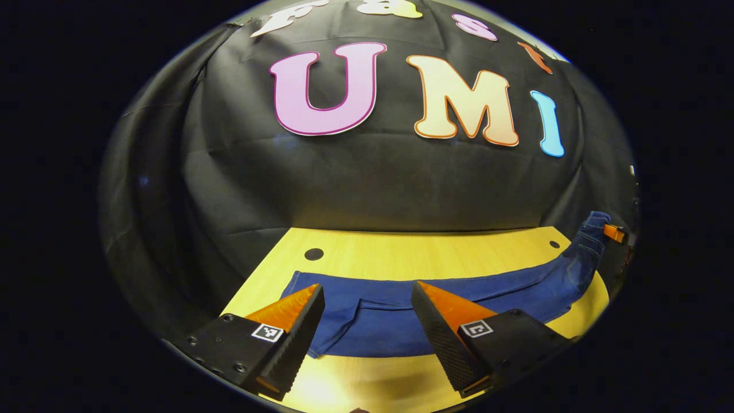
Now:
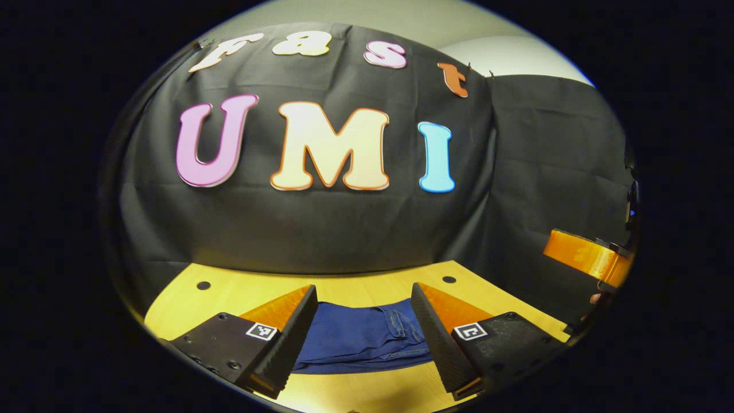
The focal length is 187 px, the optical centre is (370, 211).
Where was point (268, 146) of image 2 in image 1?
[403, 94]
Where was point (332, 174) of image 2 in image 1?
[473, 126]
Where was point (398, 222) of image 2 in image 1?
[523, 181]
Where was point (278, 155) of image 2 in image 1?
[418, 102]
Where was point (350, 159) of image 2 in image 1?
[486, 114]
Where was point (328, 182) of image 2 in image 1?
[471, 134]
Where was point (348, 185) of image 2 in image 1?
[487, 139]
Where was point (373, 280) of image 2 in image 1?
[497, 240]
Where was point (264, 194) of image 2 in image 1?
[406, 142]
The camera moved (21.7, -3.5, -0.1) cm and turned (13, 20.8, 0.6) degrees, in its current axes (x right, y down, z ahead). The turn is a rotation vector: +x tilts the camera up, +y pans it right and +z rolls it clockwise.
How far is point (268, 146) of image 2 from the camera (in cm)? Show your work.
Same point in image 1: (403, 94)
Lens distortion: too large to triangulate
Depth by eye ≈ 42.7 cm
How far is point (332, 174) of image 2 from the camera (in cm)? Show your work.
Same point in image 1: (473, 126)
Lens distortion: too large to triangulate
Depth by eye ≈ 51.7 cm
